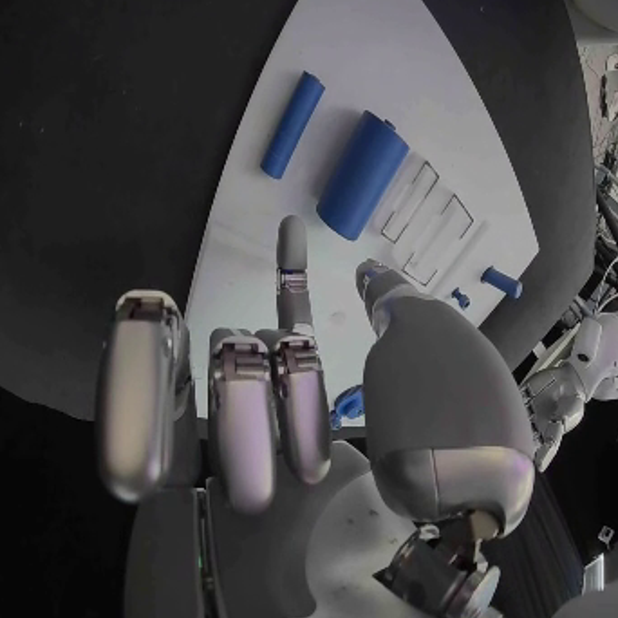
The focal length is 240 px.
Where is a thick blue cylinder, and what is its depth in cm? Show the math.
Location: (373, 152)
Endpoints: (338, 165), (385, 189)
Size in the image = √((385 − 338)² + (189 − 165)²) = 53 px
Actual size ≈ 2.9 cm
Distance = focal length × actual size / size in the image = 240 × 2.9 / 53 = 13.1 cm
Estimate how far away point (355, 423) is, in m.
0.399
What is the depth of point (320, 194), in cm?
15.8
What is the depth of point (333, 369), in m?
0.280
